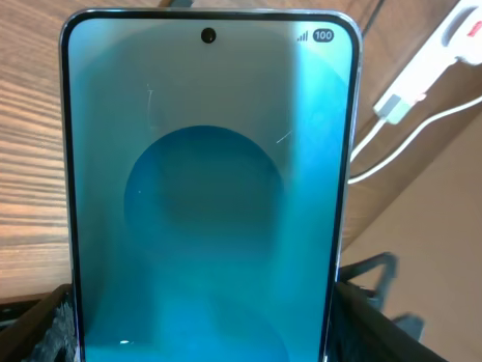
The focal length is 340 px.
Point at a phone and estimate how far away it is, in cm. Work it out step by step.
Pixel: (211, 93)
Edge pixels: (67, 188), (344, 191)
Span in the image = sqrt((344 - 67)**2 + (191 - 188)**2) = 277 px
Real span ~ 6.9 cm
Depth = focal length * real span / span in the image = 340 * 6.9 / 277 = 8.5 cm
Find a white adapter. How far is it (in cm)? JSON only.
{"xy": [464, 38], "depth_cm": 37.0}
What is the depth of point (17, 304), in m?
0.334
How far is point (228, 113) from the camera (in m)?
0.079
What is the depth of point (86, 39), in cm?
7.7
